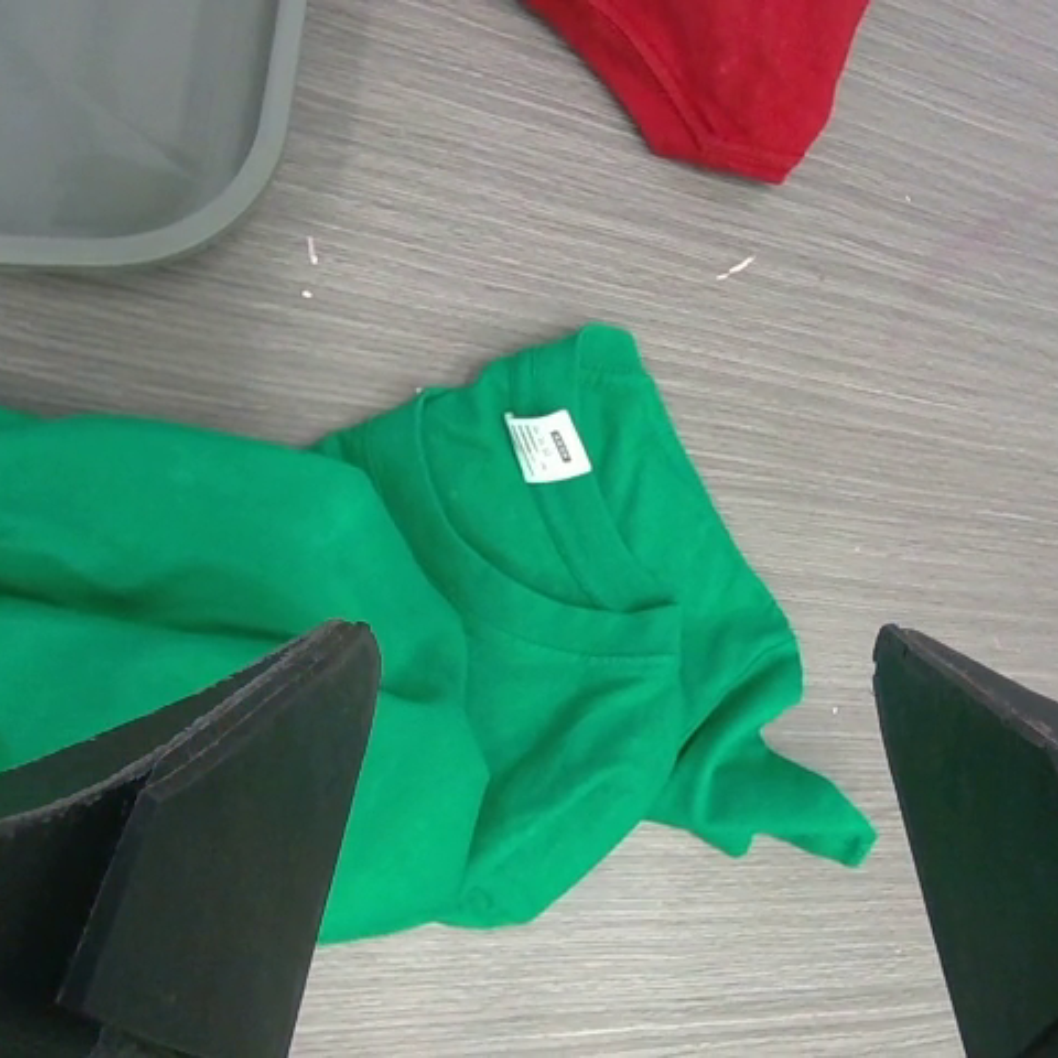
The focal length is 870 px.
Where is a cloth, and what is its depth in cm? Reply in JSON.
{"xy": [589, 660], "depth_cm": 35.3}
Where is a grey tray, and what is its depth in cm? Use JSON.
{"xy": [109, 131], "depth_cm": 31.1}
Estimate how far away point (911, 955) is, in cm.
42.5
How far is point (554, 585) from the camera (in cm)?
36.0
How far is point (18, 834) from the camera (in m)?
0.062
